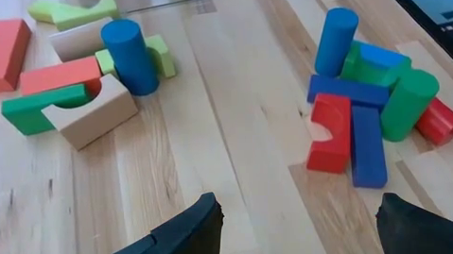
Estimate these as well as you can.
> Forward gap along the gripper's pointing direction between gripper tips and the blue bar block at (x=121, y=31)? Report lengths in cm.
Close to 16.6 cm.
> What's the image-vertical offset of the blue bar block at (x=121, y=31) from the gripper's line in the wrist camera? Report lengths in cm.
Jog 6.7 cm up.
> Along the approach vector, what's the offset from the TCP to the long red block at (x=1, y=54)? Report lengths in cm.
Roughly 20.3 cm ahead of the tips.
